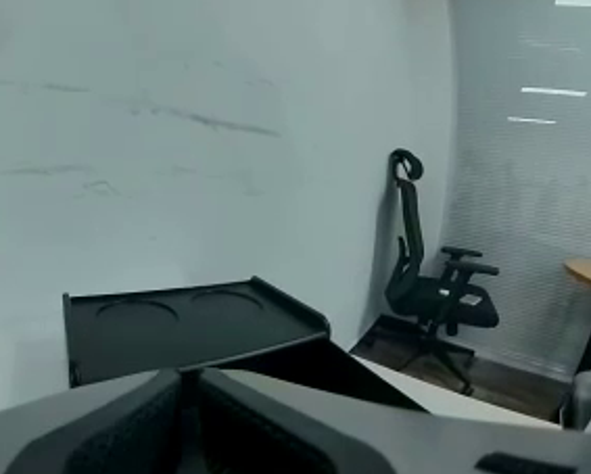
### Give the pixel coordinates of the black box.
191,324

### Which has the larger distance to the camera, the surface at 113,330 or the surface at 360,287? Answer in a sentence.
The surface at 360,287 lies farther out.

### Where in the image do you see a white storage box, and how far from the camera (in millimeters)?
There isn't a white storage box in this view.

